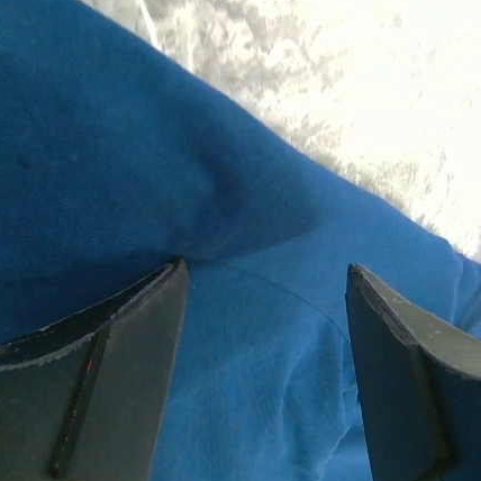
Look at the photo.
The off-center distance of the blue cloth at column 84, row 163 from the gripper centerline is 5 cm to the left.
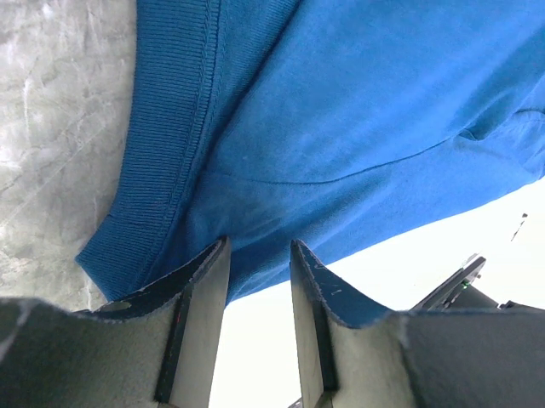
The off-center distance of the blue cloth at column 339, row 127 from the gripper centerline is 4 cm to the right.
